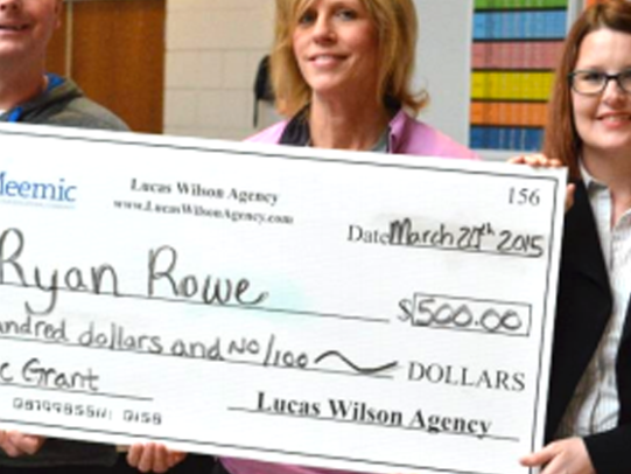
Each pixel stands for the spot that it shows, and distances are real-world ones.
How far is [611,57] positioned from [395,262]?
39cm

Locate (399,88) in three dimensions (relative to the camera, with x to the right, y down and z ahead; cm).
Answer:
(12, -22, 209)

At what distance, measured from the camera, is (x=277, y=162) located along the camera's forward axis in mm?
1947

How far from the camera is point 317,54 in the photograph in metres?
2.03

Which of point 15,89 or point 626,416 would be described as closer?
point 626,416

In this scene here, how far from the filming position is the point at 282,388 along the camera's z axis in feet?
6.41

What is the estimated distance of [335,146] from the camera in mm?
2097

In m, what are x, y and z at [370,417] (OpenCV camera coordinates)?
(0.07, 0.24, 1.92)

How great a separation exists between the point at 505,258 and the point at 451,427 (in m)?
0.24

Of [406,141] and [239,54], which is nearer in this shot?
[406,141]

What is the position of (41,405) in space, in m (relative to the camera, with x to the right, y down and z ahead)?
(-0.39, 0.24, 2.00)

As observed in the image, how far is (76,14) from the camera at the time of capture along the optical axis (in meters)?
8.68

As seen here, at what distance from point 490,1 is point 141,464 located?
4469mm

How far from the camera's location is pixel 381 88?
2076 millimetres

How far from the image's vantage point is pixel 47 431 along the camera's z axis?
6.52 feet

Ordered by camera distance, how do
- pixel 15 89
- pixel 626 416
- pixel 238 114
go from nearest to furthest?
pixel 626 416 → pixel 15 89 → pixel 238 114

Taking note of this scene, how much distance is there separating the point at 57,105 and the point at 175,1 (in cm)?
569

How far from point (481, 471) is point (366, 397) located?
0.19 meters

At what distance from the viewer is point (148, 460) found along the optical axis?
197cm

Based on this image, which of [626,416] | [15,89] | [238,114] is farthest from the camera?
[238,114]

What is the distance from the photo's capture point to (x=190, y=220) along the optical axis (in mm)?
1976

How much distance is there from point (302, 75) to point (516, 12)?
4.07m

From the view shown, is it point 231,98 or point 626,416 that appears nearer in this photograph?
point 626,416
